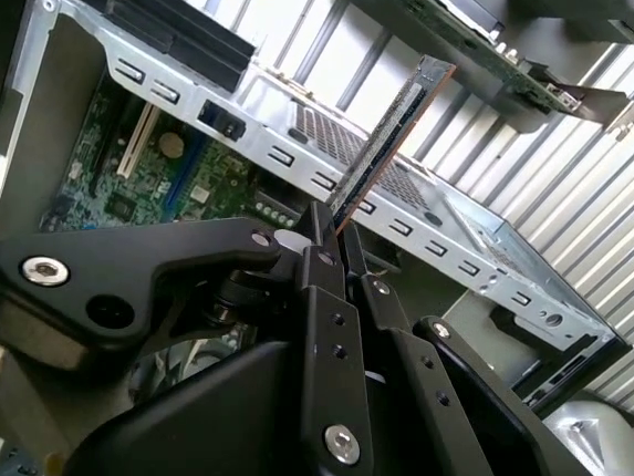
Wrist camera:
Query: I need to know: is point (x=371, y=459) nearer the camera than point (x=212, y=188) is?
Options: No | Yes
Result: Yes
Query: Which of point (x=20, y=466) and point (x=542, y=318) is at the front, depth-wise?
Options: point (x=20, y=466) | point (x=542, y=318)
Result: point (x=542, y=318)
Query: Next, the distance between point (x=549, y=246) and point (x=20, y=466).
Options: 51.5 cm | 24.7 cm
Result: 51.5 cm
